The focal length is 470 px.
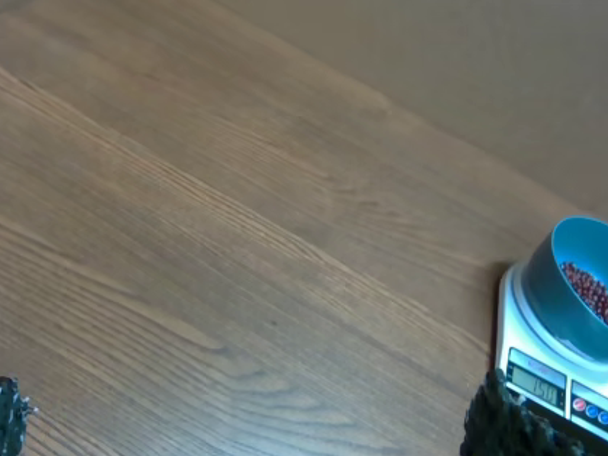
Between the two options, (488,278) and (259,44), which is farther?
(259,44)

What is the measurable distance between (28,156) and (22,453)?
28.8 cm

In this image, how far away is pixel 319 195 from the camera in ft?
1.912

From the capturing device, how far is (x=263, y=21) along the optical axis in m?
0.780

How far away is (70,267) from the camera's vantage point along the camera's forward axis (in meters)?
0.402

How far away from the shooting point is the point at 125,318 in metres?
0.394

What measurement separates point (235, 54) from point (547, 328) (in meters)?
0.544

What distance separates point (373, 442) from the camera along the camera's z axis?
415 mm

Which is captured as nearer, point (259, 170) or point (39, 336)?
point (39, 336)

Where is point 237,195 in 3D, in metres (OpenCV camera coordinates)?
(-0.076, -0.037, 0.531)

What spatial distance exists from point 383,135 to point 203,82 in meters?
0.271

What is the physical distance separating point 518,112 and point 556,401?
43.0 centimetres

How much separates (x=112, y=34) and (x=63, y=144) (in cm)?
22.8

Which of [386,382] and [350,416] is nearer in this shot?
[350,416]

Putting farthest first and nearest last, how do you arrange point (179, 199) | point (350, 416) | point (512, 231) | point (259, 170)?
point (512, 231), point (259, 170), point (179, 199), point (350, 416)

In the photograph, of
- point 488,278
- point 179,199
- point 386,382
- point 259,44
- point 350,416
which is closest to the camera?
point 350,416

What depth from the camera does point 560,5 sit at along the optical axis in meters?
0.642

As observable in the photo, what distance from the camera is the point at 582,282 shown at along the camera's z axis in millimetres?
586

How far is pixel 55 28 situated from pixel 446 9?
53.1cm

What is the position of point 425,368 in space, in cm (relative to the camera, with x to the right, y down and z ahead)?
(12.1, 14.1, 48.5)

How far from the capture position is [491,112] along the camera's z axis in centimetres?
75.7

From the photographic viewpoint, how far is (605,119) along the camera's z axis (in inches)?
28.04

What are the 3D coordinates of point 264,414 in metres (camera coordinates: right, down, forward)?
(-0.033, 0.157, 0.392)
